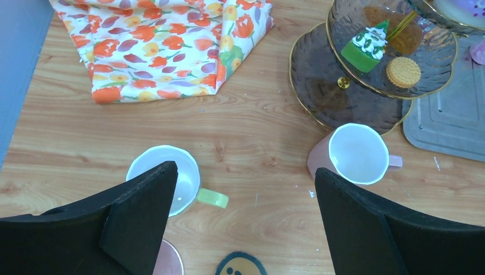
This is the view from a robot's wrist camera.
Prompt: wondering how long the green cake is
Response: 0.07 metres

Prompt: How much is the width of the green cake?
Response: 0.04 metres

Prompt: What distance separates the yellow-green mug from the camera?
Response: 0.29 metres

